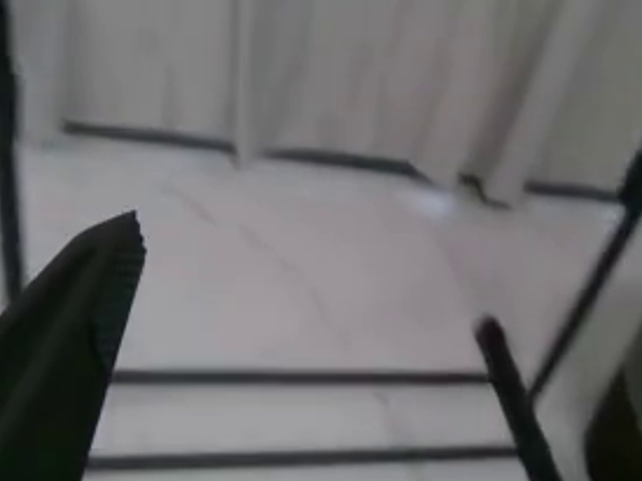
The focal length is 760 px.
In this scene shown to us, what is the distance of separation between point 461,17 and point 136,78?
2.042 ft

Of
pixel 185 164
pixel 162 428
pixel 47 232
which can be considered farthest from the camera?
pixel 185 164

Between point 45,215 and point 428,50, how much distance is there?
2.515ft

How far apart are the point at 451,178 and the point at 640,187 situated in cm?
70.7

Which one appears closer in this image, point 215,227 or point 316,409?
point 316,409

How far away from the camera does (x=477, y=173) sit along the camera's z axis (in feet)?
5.261

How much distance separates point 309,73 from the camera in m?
1.480

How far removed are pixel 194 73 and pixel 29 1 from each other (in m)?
0.306

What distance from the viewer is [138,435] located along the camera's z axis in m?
1.017

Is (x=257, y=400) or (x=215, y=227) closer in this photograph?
(x=257, y=400)

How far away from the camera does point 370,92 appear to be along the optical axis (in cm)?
151.8

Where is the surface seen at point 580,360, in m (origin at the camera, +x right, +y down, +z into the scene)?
(0.455, 0.211, 1.293)

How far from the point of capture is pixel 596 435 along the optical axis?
3.593ft

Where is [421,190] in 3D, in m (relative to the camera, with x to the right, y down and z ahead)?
(0.215, -0.104, 1.587)

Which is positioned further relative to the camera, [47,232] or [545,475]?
[47,232]

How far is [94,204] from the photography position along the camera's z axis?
1.352 meters

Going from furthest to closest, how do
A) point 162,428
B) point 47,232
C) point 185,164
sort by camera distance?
point 185,164 → point 47,232 → point 162,428

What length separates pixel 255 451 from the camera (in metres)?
1.026

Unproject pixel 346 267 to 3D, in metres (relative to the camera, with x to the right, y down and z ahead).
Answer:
(0.050, 0.050, 1.363)

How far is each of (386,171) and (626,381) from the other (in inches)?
28.71

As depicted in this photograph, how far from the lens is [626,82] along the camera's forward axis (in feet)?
5.012

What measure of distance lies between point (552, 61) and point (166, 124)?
0.747 metres

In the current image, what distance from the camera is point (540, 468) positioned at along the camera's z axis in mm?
1064
